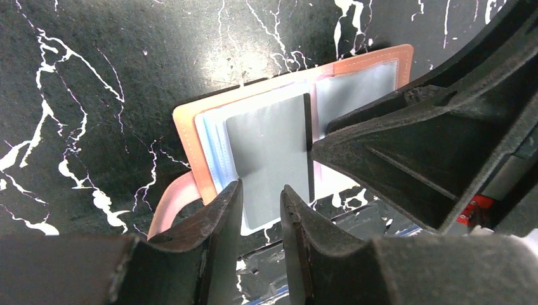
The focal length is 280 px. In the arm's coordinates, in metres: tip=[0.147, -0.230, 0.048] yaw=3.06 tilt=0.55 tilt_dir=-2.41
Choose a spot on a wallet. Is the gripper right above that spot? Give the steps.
Wallet: at (251, 128)
Where the gripper would land: (243, 165)
Gap right in the image ≈ 0.006 m
Gap up in the image ≈ 0.024 m
Image right, in the arm's axes = (cos(yaw), sin(yaw)) = (cos(3.06), sin(3.06)) = (-0.997, 0.082)
Image up, in the arm's axes = (-sin(yaw), cos(yaw)) = (-0.082, -0.997)
Move = gap right × image right + gap up × image up = 0.006 × (-0.997, 0.082) + 0.024 × (-0.082, -0.997) = (-0.008, -0.023) m
Goal = tip + move = (0.147, -0.230) + (-0.008, -0.023) = (0.139, -0.253) m
Distance to move = √((-0.008)² + (-0.023)²) = 0.024 m
Lined up (within 0.02 m)? 0.024 ≥ 0.02, so no
